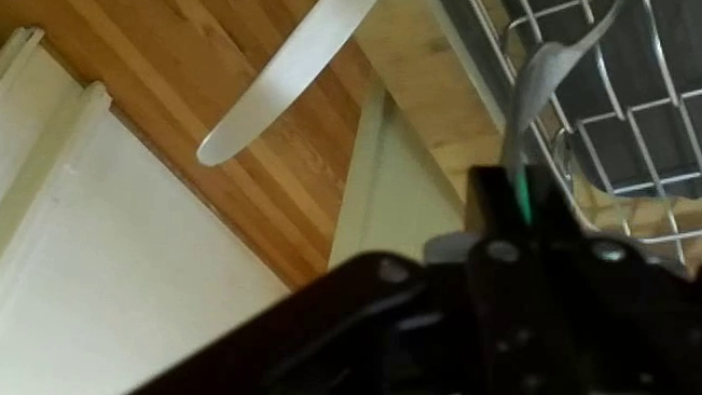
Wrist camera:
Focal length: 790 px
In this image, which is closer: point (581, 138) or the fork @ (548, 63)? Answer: the fork @ (548, 63)
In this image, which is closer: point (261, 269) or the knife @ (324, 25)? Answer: the knife @ (324, 25)
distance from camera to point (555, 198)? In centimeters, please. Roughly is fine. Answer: 15 cm
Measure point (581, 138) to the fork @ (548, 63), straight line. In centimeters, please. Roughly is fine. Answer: 34 cm
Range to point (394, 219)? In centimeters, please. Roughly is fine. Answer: 111 cm
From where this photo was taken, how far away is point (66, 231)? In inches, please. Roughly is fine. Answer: 68 in
